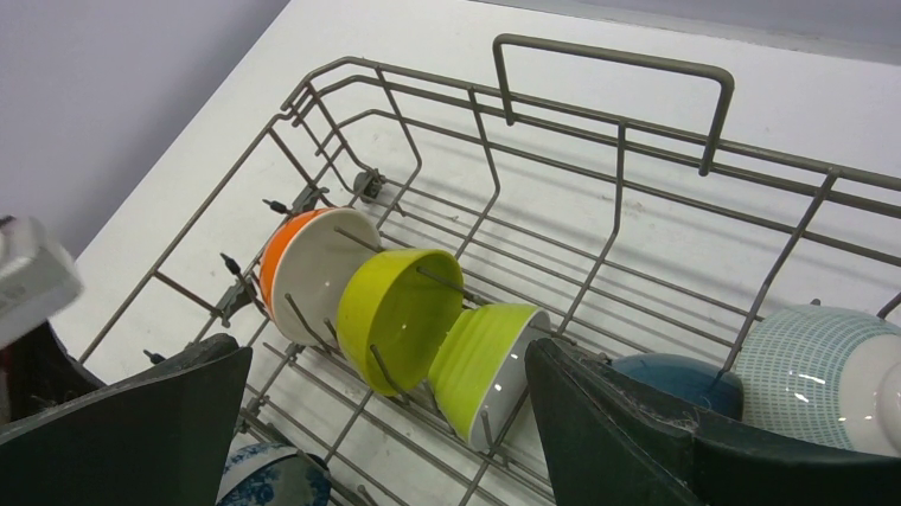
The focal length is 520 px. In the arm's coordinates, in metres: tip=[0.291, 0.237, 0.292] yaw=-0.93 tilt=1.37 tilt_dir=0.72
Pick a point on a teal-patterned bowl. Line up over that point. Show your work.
Teal-patterned bowl: at (832, 373)
Spot straight below the gripper: (517, 472)
Offset right in the image ~ 0.173 m
Offset up in the image ~ 0.026 m
Image right, in the arm's axes = (cos(yaw), sin(yaw)) = (cos(-0.93), sin(-0.93)) = (0.598, -0.802)
Image up, in the arm's axes = (-sin(yaw), cos(yaw)) = (0.802, 0.598)
Move = offset right * image right + offset up * image up = 0.173 * (0.598, -0.802) + 0.026 * (0.802, 0.598) = (0.124, -0.123) m
New position = tip + move = (0.291, 0.237) + (0.124, -0.123) = (0.415, 0.114) m
Distance to move = sqrt(0.124**2 + (-0.123)**2) = 0.175 m
Lined up before moving (within 0.02 m)? 0.175 >= 0.02, so no
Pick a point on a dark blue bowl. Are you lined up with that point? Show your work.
Dark blue bowl: at (678, 377)
Spot straight below the gripper: (517, 472)
Offset right in the image ~ 0.103 m
Offset up in the image ~ 0.029 m
Image right, in the arm's axes = (cos(yaw), sin(yaw)) = (cos(-0.93), sin(-0.93)) = (0.598, -0.802)
Image up, in the arm's axes = (-sin(yaw), cos(yaw)) = (0.802, 0.598)
Move = offset right * image right + offset up * image up = 0.103 * (0.598, -0.802) + 0.029 * (0.802, 0.598) = (0.085, -0.065) m
New position = tip + move = (0.291, 0.237) + (0.085, -0.065) = (0.376, 0.172) m
Distance to move = sqrt(0.085**2 + (-0.065)**2) = 0.107 m
Lined up (within 0.02 m)? 0.107 >= 0.02, so no
